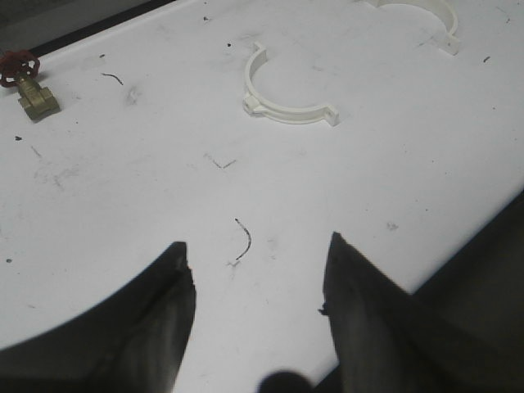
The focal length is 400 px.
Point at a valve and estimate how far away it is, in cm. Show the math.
Pixel: (19, 65)
Edge pixels: (10, 51), (39, 116)
Size in the image = sqrt((39 - 10)**2 + (116 - 51)**2) = 71 px
True size ~ 7.5 cm
Depth = focal length * true size / size in the image = 400 * 7.5 / 71 = 42.3 cm
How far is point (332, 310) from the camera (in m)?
0.113
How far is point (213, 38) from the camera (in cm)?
53.7
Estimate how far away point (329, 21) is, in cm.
56.1
